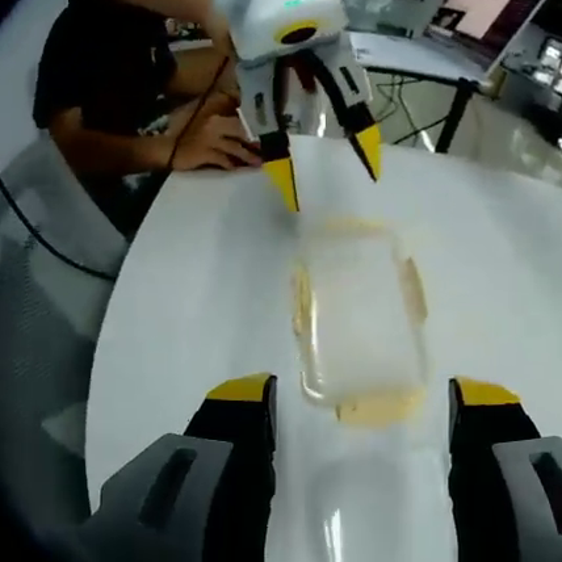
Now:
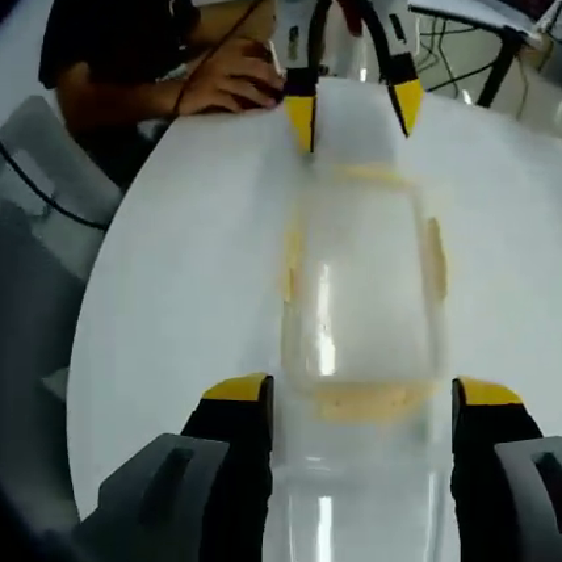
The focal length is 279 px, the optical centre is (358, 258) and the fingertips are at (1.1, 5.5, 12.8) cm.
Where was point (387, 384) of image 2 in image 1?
[383, 392]
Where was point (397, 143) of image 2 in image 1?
[368, 190]
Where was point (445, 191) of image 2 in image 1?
[418, 232]
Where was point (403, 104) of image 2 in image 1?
[367, 151]
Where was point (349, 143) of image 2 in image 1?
[328, 194]
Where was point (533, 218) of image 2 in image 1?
[495, 247]
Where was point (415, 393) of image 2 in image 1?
[409, 399]
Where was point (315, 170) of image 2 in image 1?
[302, 220]
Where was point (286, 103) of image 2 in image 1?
[267, 165]
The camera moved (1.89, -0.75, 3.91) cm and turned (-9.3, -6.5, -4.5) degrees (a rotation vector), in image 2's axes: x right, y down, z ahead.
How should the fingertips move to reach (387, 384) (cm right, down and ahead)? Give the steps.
Same point in image 1: (383, 392)
Lens distortion: too large to triangulate
Estimated depth ≈ 16.4 cm
Right of the camera ≈ 1.8 cm
Down from the camera ≈ 8.1 cm
Offset = (right, down, depth) − fingertips = (1.8, 8.1, 16.4) − (1.1, 5.5, 12.8) = (0.7, 2.6, 3.6) cm
Between the fingers? no
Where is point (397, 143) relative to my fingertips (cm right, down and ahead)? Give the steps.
Same point in image 1: (368, 190)
Lens distortion: too large to triangulate
Estimated depth ≈ 27.7 cm
Right of the camera ≈ 4.1 cm
Down from the camera ≈ -12.2 cm
Offset = (right, down, depth) − fingertips = (4.1, -12.2, 27.7) − (1.1, 5.5, 12.8) = (3.0, -17.7, 14.9) cm
Between the fingers? no
